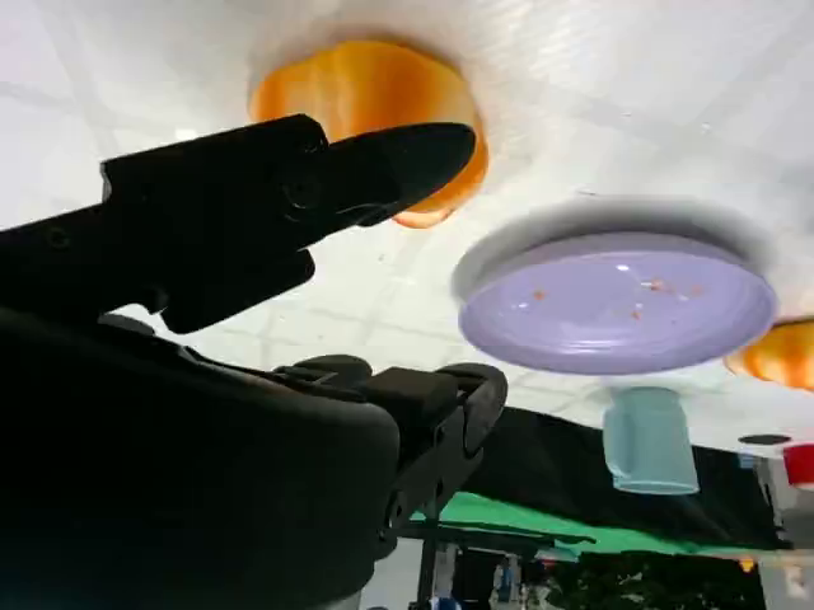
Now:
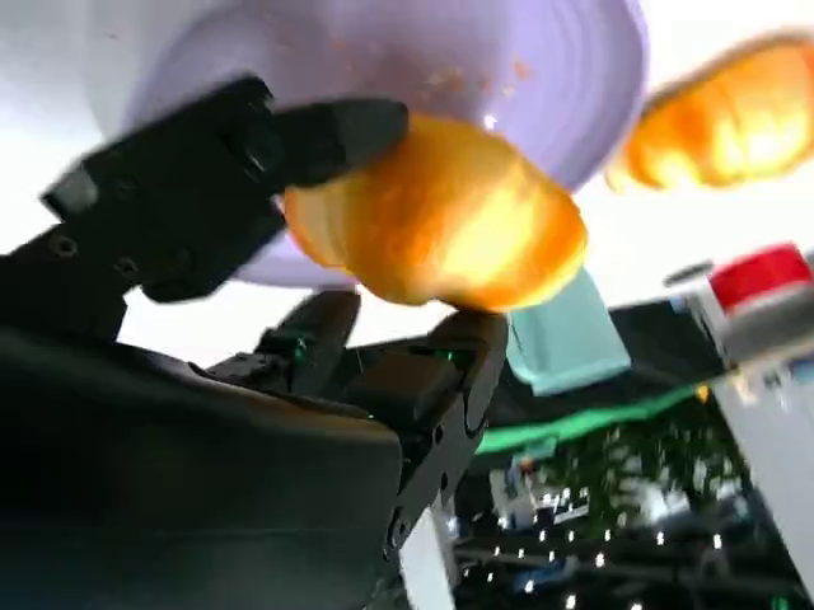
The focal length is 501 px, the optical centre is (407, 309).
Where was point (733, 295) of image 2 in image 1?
[804, 475]
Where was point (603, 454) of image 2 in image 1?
[616, 592]
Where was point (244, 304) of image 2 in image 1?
[441, 351]
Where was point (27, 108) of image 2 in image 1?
[442, 240]
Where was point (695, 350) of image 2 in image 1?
[750, 512]
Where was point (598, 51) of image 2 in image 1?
[746, 297]
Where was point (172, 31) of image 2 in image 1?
[534, 233]
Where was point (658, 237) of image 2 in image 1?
[747, 403]
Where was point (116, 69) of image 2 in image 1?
[496, 238]
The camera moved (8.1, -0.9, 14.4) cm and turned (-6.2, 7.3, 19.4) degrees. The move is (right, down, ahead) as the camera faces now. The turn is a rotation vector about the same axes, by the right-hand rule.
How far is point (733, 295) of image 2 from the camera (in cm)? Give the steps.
In image 1: (804, 475)
Lens distortion: small
Without the rotation = (804, 475) rotated by (6.2, -7.3, -19.4) degrees = (725, 291)
Parallax in x = 725 - 733 = -8 px, too small to triangulate
Estimated depth: about 56.3 cm
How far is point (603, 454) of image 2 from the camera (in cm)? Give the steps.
In image 1: (616, 592)
Lens distortion: small
Without the rotation = (616, 592) rotated by (6.2, -7.3, -19.4) degrees = (603, 447)
Parallax in y = 447 - 454 = -7 px, too small to triangulate
Estimated depth: about 389.0 cm
